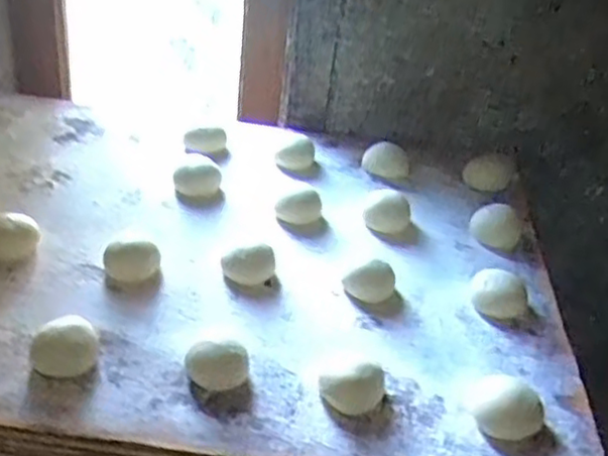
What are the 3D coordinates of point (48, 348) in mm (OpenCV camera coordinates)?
(-172, 81, 474)

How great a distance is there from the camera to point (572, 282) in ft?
3.03

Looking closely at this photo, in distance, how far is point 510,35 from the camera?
805mm

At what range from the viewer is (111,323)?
52.1cm

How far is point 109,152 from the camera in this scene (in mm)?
723

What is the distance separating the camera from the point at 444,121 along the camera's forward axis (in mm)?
801

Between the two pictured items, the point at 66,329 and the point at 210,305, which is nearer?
the point at 66,329

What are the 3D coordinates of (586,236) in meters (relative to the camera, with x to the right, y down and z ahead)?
(0.340, 0.010, 0.874)

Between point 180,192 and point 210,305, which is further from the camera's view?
point 180,192

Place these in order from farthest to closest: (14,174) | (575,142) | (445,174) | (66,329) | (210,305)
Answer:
(575,142)
(445,174)
(14,174)
(210,305)
(66,329)

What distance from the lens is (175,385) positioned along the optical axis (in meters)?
0.48

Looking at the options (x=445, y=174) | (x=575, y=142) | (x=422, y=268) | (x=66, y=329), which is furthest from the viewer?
(x=575, y=142)

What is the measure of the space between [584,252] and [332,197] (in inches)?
15.27

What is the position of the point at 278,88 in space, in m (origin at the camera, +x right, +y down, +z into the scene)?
(-0.029, -0.160, 0.814)

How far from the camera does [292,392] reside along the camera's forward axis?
1.584ft

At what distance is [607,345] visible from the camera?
3.206 ft

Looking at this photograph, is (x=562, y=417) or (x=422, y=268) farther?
(x=422, y=268)

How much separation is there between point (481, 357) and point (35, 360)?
1.036 feet

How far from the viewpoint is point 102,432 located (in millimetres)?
444

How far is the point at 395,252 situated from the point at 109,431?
0.959 ft

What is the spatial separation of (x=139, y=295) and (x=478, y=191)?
0.37 m

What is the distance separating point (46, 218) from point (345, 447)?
341 millimetres

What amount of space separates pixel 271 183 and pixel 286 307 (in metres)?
0.18
